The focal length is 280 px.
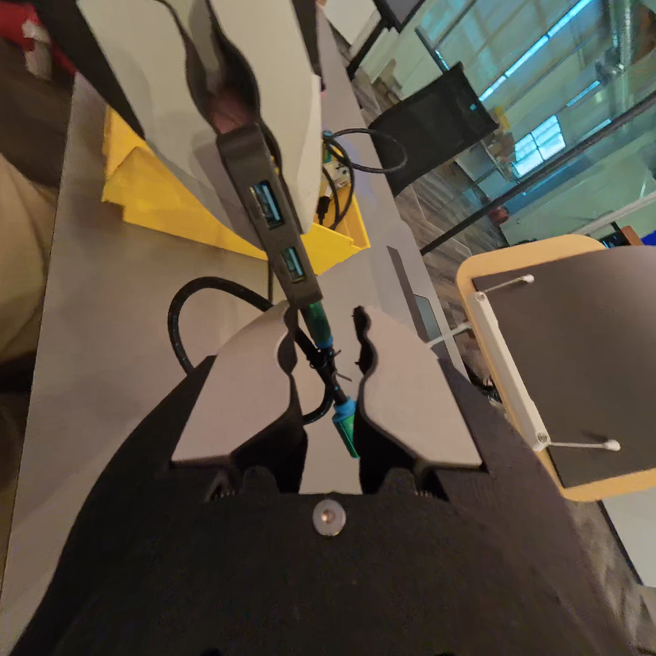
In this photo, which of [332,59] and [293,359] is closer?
[293,359]

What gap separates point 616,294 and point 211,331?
55.6 cm

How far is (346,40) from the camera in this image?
408.4 cm

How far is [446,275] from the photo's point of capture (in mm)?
3068

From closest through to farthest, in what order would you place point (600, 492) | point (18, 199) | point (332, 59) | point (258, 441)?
point (258, 441) < point (18, 199) < point (600, 492) < point (332, 59)

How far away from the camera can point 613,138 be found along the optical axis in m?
4.109

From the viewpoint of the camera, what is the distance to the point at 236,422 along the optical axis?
0.230 ft

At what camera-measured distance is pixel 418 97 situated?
1.240 meters

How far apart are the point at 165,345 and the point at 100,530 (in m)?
0.243

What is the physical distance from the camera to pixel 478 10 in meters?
3.964

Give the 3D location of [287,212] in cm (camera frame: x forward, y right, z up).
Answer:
(8.8, -1.3, 3.7)

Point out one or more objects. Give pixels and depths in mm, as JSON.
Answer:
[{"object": "switch", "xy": [272, 222], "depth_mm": 90}, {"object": "green plug", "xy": [317, 321], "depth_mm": 123}, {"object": "yellow bin", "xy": [170, 199], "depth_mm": 263}]

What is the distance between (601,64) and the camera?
14.304 feet

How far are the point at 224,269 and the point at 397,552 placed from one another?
1.138ft

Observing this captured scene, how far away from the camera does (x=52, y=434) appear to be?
193mm

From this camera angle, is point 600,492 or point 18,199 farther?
point 600,492

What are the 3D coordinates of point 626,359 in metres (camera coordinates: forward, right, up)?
(0.366, 0.397, -0.042)

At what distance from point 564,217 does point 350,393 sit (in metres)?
6.339
